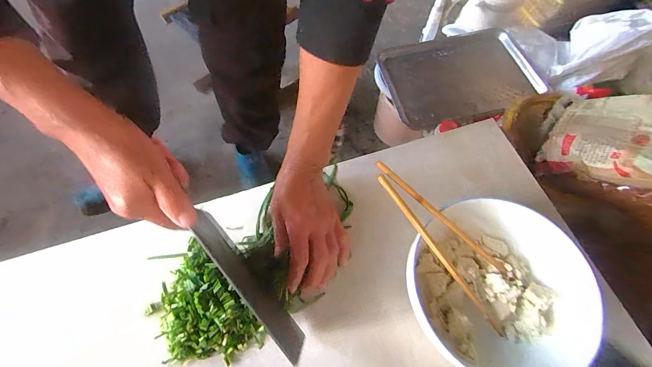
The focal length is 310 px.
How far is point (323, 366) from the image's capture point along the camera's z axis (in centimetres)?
34.5

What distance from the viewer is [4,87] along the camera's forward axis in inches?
8.77

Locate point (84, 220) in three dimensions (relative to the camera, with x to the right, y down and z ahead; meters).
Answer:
(-0.620, 0.095, 0.798)

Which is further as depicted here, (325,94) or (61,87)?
(325,94)

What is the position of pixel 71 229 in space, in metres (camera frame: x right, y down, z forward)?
(-0.646, 0.117, 0.787)

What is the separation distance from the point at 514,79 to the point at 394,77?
28.5 centimetres

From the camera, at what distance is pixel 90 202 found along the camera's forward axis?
0.752 m

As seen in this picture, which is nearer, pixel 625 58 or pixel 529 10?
pixel 625 58

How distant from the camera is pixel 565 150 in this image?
1.820 ft

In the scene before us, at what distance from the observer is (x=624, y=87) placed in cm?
76.2

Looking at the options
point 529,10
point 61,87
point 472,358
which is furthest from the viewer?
point 529,10

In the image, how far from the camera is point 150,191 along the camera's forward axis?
10.47 inches

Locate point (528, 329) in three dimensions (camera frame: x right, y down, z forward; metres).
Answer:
(0.219, 0.158, 0.336)

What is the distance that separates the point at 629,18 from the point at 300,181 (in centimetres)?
94.6

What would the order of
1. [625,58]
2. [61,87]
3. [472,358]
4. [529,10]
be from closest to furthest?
[61,87]
[472,358]
[625,58]
[529,10]

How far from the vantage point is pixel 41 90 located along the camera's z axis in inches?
9.19

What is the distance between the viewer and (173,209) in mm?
273

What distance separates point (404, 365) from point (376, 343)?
36 mm

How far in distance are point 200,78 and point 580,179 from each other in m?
1.006

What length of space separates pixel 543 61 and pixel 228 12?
2.435 ft

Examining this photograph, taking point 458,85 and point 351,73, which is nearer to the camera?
point 351,73

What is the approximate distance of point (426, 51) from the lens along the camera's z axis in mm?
835

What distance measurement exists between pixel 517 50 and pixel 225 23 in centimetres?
70.3
